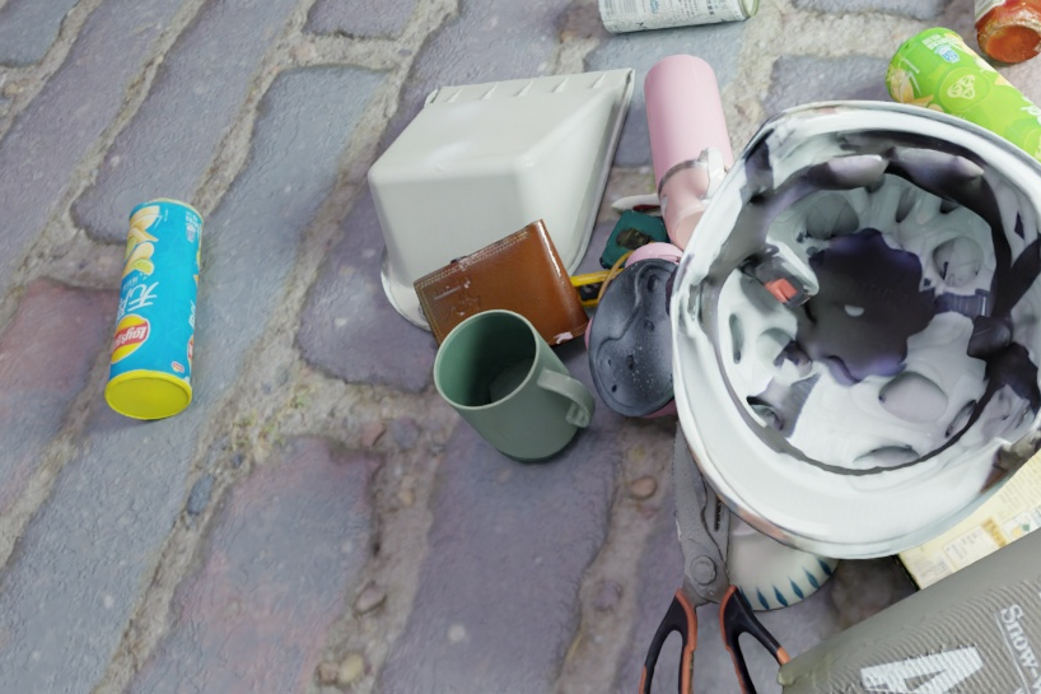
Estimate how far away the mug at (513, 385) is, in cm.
87.3
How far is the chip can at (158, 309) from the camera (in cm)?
109.4
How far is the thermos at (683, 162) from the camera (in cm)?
95.3
